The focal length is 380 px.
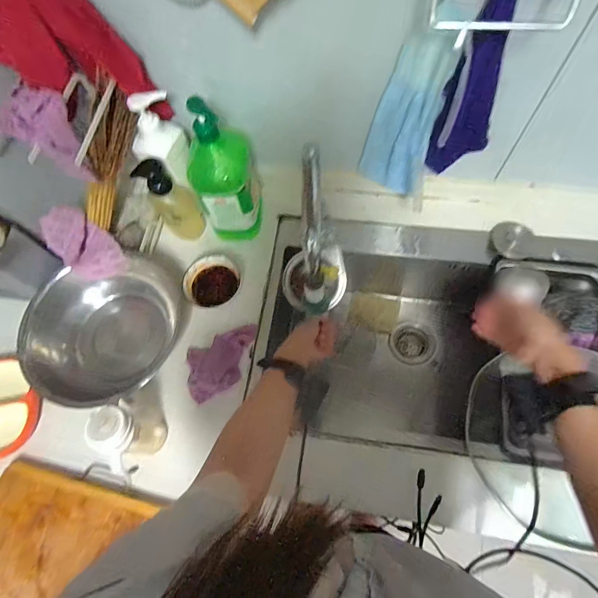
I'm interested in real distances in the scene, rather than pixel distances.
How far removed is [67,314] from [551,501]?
917mm

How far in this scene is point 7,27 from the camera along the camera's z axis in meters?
0.580

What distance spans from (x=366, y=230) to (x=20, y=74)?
0.695 m

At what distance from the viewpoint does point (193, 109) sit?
0.589m

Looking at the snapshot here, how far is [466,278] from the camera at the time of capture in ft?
2.691

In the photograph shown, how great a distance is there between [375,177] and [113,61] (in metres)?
0.512

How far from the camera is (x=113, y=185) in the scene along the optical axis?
739 mm

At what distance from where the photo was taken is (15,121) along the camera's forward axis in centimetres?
62.5

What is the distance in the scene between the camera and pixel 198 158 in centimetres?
64.2

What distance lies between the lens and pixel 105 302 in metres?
0.775

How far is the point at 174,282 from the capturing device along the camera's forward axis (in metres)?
0.744

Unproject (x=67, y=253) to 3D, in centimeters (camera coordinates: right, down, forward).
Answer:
(-44.7, -8.7, 72.8)

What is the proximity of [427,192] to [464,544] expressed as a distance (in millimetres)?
661

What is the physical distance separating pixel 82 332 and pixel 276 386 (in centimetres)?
50.8

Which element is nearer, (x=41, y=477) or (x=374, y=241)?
(x=41, y=477)

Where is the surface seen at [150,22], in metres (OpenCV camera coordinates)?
(-0.253, -0.471, 0.645)

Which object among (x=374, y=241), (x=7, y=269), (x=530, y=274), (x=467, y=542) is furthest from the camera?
(x=374, y=241)

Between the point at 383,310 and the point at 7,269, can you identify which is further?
the point at 383,310

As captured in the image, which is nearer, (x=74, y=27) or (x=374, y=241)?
(x=74, y=27)

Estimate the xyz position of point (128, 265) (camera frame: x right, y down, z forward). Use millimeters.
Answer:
(-333, -66, 736)

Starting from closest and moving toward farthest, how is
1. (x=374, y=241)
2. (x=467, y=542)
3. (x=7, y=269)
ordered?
(x=467, y=542)
(x=7, y=269)
(x=374, y=241)

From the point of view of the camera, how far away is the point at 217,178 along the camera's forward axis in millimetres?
662

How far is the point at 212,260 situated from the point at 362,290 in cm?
37.3
